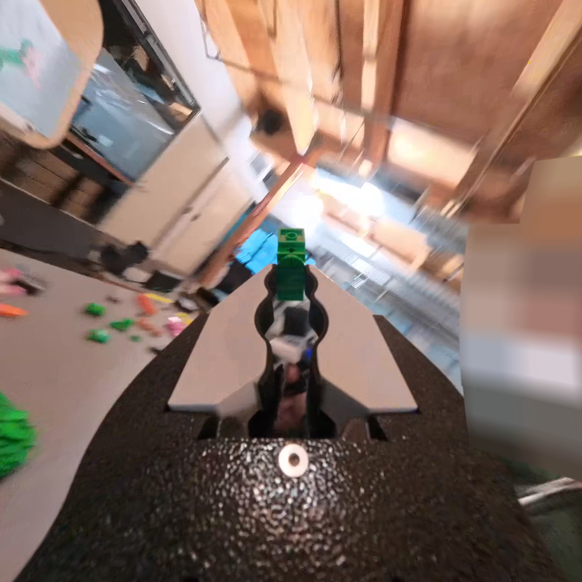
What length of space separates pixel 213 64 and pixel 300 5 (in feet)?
5.04

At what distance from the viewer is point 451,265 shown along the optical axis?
4.64 metres

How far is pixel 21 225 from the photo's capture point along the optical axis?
0.44 metres

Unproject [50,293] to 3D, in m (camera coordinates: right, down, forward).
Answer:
(-0.343, 0.003, 0.348)

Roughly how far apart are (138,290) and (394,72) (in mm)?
3281

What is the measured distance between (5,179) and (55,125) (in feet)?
12.66

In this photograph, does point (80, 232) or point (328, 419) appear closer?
point (328, 419)

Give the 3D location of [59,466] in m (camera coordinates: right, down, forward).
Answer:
(-0.171, 0.129, 0.180)

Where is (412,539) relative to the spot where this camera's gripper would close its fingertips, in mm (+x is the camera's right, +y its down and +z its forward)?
(20, 56, -112)

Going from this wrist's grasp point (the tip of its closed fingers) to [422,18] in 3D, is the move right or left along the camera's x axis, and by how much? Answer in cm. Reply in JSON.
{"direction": "right", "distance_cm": 110.8}

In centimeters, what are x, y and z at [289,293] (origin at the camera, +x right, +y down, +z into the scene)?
(-0.1, 0.2, 14.4)

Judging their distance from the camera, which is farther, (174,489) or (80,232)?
(80,232)

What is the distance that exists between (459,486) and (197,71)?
4.80m

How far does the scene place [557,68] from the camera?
1756 mm

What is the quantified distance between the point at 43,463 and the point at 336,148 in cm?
471.7

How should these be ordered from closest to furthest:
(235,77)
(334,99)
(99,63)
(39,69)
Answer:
(39,69) → (334,99) → (99,63) → (235,77)

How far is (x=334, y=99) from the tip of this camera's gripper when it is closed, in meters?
3.15

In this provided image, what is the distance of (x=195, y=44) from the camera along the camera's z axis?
10.625 feet

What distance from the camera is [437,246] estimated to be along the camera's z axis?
2.96 metres

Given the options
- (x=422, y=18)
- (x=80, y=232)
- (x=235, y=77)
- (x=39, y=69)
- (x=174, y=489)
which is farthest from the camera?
(x=235, y=77)

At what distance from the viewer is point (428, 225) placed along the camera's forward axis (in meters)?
2.83

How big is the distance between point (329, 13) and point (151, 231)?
3.86 m

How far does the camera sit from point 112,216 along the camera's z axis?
147.07 inches

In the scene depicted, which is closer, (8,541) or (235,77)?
(8,541)

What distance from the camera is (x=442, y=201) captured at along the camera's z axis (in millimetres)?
3480

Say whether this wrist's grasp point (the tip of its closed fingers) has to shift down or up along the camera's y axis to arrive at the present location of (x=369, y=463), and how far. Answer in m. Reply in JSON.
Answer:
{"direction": "down", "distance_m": 0.050}

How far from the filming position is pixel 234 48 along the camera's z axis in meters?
3.51
